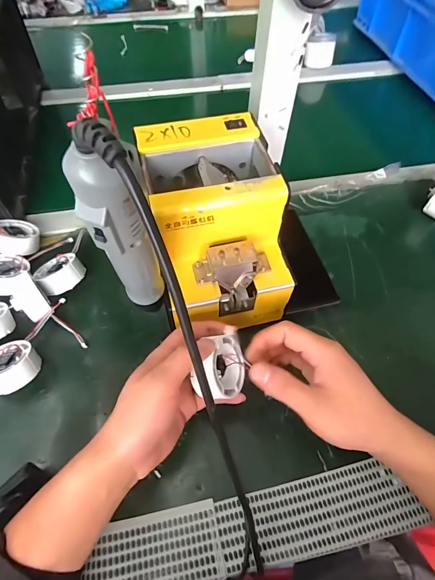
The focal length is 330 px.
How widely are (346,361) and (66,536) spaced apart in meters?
0.238

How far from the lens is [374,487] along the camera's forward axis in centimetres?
27.6

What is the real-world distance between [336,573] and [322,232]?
0.469 metres

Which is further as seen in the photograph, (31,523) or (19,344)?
(19,344)

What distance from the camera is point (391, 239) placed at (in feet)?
1.523

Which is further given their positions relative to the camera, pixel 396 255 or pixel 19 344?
pixel 396 255

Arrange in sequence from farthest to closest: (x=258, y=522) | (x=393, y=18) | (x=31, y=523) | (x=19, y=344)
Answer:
(x=393, y=18), (x=19, y=344), (x=258, y=522), (x=31, y=523)

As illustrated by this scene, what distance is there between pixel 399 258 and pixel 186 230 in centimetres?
31.2

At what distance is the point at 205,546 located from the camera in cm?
26.6

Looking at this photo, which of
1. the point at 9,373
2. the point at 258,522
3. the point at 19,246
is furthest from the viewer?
the point at 19,246

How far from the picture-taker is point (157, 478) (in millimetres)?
293

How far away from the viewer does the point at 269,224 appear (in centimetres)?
32.2

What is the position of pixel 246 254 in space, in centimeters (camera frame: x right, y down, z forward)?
(2.8, -3.3, 31.0)

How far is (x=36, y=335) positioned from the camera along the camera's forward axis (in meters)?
0.363

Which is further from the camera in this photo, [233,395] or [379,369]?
[379,369]

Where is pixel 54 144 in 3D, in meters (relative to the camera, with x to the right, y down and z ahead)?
(-0.309, -0.276, 0.643)

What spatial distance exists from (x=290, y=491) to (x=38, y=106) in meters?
0.734

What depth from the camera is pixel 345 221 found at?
47.4cm

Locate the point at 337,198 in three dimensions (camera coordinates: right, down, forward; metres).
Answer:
(0.176, -0.132, 0.490)

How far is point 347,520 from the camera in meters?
0.273

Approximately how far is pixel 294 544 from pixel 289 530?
1.0 cm

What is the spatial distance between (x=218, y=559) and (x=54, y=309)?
0.299 m

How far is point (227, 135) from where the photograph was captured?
1.111ft
